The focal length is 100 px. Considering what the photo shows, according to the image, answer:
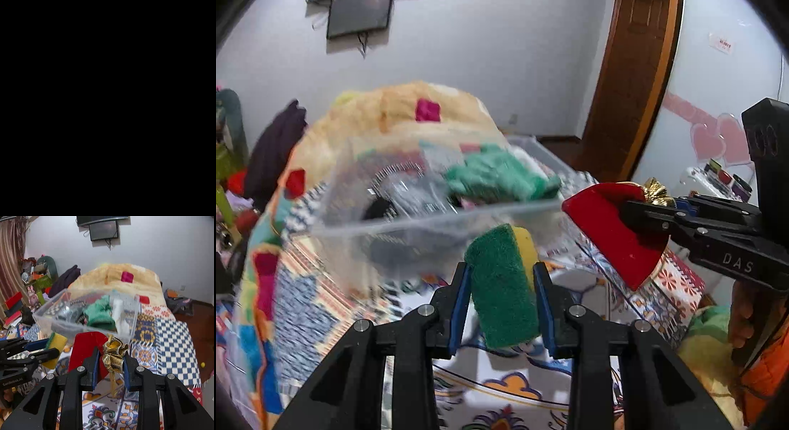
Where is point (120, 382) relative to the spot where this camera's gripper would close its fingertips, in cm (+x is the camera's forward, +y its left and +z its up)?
(3.9, -2.2, -7.2)

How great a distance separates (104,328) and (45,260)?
1.925 metres

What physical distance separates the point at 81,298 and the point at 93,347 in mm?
256

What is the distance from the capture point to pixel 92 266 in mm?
1435

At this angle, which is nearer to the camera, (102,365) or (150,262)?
(102,365)

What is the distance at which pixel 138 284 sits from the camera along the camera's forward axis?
641 mm

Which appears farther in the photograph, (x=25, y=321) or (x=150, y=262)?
(x=150, y=262)

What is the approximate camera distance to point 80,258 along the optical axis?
1361 millimetres

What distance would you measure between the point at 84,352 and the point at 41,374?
0.152 metres

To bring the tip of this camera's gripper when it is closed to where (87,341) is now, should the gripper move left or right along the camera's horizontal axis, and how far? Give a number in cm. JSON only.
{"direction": "left", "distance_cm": 3.0}

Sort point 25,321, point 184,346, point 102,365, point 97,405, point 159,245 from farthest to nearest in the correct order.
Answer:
point 159,245 → point 25,321 → point 184,346 → point 97,405 → point 102,365

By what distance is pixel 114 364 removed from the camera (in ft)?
0.287

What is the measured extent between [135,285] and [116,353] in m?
0.627

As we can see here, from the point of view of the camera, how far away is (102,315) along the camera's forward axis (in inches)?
7.60

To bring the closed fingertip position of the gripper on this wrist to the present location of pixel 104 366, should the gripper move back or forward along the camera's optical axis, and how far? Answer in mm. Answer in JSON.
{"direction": "back", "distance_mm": 34}

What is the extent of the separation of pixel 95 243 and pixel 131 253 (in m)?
0.552

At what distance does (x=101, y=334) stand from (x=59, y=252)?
1.886m

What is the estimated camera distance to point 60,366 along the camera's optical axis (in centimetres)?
19.6

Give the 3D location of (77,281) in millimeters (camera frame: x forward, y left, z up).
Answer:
(780, 252, 344)

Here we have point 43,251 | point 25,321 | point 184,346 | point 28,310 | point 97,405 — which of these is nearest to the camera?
point 97,405

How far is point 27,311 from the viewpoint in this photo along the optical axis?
2.241 ft

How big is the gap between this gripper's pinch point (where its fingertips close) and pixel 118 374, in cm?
8.2

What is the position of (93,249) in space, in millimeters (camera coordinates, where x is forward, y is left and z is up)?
(1240, 210, 1106)

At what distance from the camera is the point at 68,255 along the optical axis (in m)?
1.343

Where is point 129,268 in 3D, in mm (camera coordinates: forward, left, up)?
(672, -168, 406)

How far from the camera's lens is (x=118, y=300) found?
24.2cm
